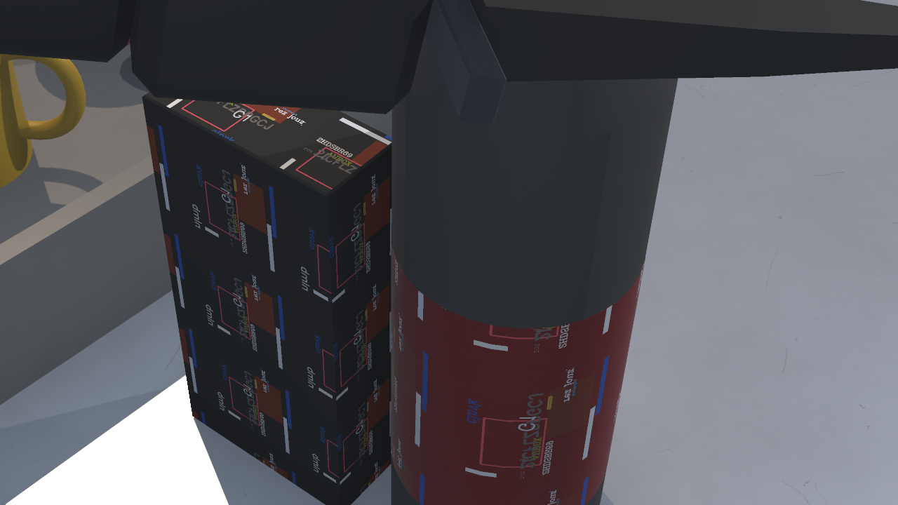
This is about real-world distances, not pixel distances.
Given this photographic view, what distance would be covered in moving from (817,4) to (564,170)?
0.452 ft

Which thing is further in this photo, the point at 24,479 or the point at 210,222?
the point at 24,479

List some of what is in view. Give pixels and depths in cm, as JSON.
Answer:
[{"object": "mug", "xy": [27, 130], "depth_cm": 69.9}]

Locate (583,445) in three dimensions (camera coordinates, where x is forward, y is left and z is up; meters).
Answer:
(0.487, -0.049, -0.070)

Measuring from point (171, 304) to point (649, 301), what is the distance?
23.3cm

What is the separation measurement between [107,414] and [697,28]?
1.405 ft

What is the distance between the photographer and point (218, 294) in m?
0.521

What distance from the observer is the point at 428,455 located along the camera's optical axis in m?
0.494

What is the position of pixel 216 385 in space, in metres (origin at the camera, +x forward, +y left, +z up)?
(0.566, 0.098, -0.056)

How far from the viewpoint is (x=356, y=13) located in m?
0.218

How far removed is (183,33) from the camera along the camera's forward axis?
21.3cm

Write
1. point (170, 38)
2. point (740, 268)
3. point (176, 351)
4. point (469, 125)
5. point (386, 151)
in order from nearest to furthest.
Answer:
point (170, 38) → point (469, 125) → point (386, 151) → point (176, 351) → point (740, 268)

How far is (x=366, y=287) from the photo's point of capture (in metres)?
0.490

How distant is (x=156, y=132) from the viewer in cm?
48.3

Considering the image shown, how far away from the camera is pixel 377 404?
1.781ft

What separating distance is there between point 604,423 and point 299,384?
0.391 ft

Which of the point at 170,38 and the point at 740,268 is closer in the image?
the point at 170,38

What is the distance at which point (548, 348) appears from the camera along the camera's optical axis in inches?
17.29
